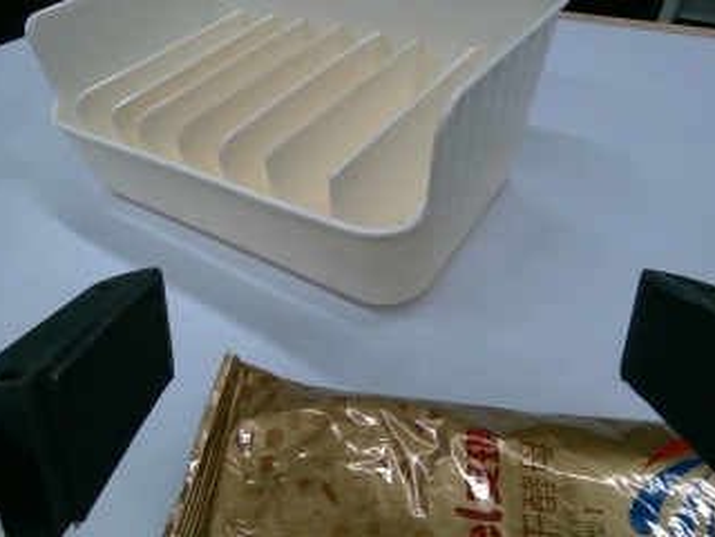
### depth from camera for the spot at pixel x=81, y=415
It's 6.5 centimetres away.

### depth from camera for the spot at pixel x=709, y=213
It's 23.4 centimetres away.

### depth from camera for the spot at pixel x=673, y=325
It's 8.0 centimetres away.

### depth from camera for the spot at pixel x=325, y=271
It's 19.8 centimetres away.

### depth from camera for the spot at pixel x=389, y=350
It's 19.4 centimetres away.

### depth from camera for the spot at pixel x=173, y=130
It's 22.2 centimetres away.

